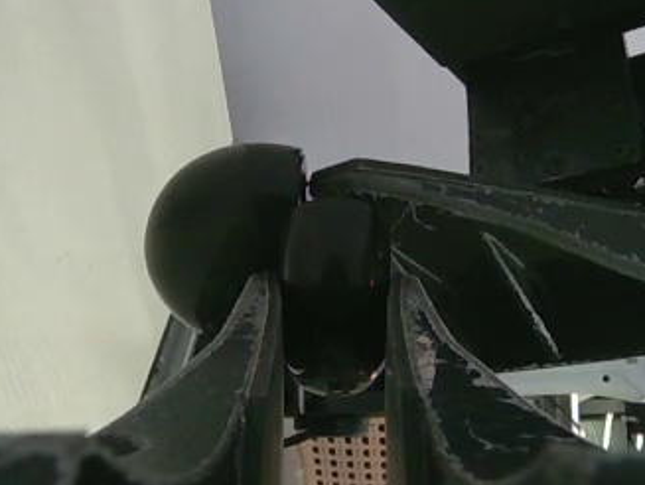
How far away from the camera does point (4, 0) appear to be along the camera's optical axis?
1.065 feet

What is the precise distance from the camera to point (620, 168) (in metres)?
0.20

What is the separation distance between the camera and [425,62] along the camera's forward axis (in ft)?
2.53

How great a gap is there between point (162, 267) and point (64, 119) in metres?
0.26

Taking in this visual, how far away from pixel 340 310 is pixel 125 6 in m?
0.40

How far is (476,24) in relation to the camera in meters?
0.21

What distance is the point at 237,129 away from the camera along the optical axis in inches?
32.86

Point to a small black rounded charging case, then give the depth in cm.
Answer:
(320, 275), 12.9 cm

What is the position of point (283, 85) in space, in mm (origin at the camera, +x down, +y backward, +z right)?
(-165, -801, -41)

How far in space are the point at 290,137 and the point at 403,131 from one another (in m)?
0.12

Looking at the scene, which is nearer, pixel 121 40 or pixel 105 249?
pixel 105 249

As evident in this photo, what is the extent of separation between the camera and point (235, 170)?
14.2 centimetres

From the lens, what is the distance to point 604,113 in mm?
207

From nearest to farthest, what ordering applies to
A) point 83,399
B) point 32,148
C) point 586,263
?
point 586,263 → point 32,148 → point 83,399

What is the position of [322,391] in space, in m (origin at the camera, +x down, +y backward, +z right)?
(0.026, -0.139, 0.000)

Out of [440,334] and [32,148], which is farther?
[32,148]

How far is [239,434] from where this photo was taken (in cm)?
7.7
